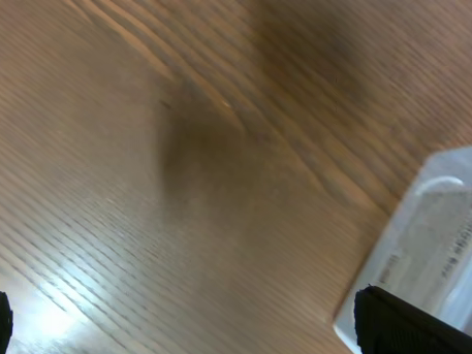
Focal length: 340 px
From the fingertips, how far forward (along the gripper axis) is the container near (444, 259)?
A: 1.7 cm
B: 3.8 cm
C: 8.1 cm
Answer: C: 8.1 cm
Lateral shift needed to align the end effector with the container near (444, 259)?
A: 14.4 cm right
B: 14.4 cm left
Answer: A: 14.4 cm right
